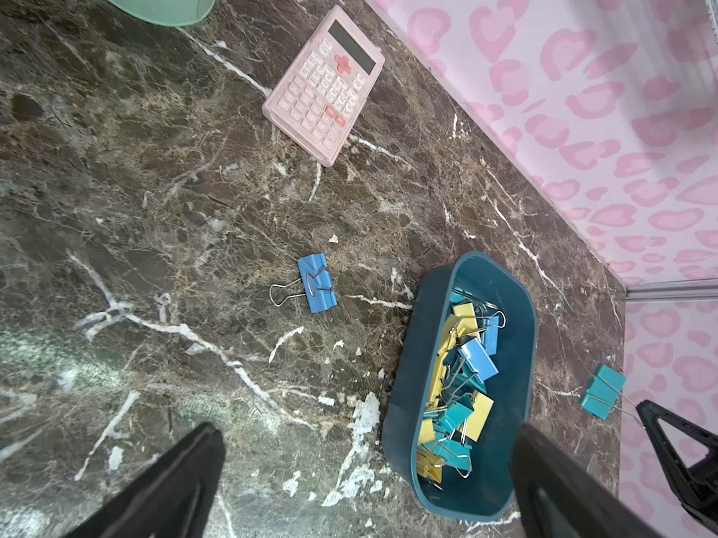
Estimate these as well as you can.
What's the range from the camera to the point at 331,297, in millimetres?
301 mm.
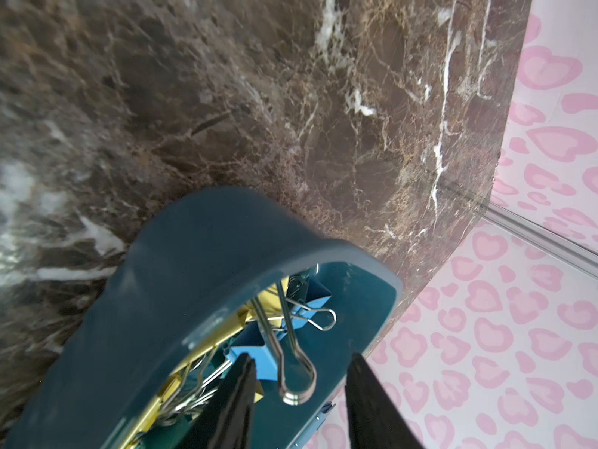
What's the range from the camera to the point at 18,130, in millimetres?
70 mm.
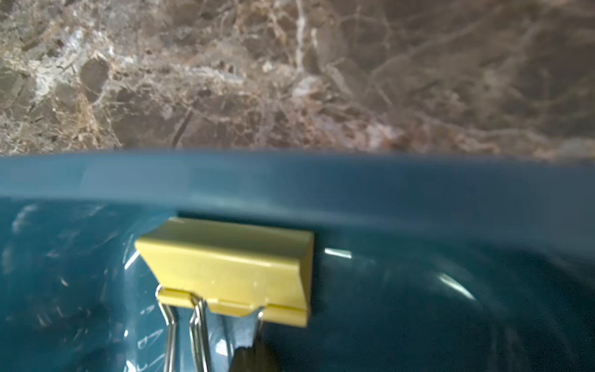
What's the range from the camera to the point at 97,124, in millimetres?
116 mm.
